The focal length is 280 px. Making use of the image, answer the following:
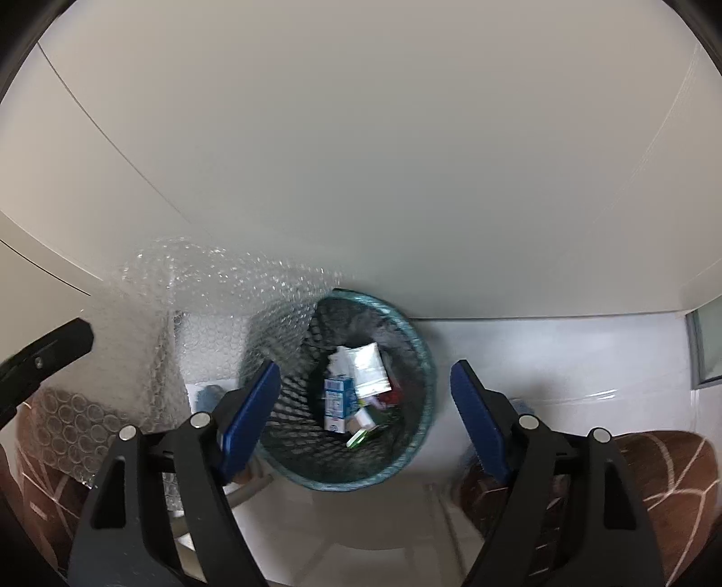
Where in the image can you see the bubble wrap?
(199,307)

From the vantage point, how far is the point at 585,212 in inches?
6.83

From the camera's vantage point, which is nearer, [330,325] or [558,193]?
[558,193]

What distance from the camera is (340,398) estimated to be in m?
0.479

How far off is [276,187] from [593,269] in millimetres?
362

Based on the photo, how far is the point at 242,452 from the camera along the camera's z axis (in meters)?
0.070

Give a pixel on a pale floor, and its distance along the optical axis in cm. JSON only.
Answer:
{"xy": [564, 352], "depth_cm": 52.1}

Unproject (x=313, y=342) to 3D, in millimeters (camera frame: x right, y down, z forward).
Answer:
(-98, 85, 487)

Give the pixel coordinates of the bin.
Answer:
(420,407)

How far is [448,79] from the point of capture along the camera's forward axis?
10.0cm

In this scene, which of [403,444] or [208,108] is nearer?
[208,108]

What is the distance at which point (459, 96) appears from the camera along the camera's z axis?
0.109m

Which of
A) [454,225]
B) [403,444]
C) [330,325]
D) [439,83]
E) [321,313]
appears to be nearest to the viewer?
[439,83]

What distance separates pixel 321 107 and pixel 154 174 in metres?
0.147

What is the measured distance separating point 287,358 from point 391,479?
1.134ft

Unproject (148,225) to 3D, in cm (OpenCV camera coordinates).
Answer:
(-23.6, -7.4, 22.3)

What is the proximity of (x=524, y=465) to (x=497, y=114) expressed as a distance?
15.5 centimetres

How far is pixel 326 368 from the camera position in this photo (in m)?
0.551

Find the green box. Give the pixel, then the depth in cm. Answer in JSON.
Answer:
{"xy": [363, 436], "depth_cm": 45.0}

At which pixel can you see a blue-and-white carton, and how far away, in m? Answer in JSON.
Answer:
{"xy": [336, 402], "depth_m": 0.480}

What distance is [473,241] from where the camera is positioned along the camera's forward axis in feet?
0.790

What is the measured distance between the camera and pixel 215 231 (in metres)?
0.239
